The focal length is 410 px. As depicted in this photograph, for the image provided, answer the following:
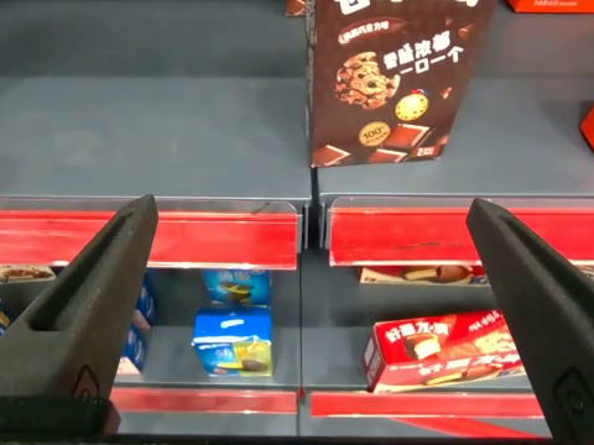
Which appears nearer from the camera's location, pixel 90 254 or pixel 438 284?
pixel 90 254

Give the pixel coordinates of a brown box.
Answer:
[400, 74]

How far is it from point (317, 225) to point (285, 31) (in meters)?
0.227

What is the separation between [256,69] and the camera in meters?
0.368

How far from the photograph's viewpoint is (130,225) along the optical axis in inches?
4.05

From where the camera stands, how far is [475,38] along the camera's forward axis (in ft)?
0.772

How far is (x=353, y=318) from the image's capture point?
70.0cm

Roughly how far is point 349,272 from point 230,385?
0.936 feet

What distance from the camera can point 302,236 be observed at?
0.958ft

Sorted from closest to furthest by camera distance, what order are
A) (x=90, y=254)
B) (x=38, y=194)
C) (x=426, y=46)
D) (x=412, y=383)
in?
(x=90, y=254) < (x=426, y=46) < (x=38, y=194) < (x=412, y=383)

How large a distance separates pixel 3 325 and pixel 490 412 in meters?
0.747

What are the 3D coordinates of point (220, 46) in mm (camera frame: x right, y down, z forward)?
(-74, -172, 391)

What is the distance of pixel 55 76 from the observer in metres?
0.355

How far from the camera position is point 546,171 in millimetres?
303

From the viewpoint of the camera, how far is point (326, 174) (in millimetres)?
295

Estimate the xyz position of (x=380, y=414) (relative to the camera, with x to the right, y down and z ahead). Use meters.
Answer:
(0.134, 0.309, 0.651)

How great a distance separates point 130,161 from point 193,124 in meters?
0.059

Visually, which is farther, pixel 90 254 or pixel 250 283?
pixel 250 283
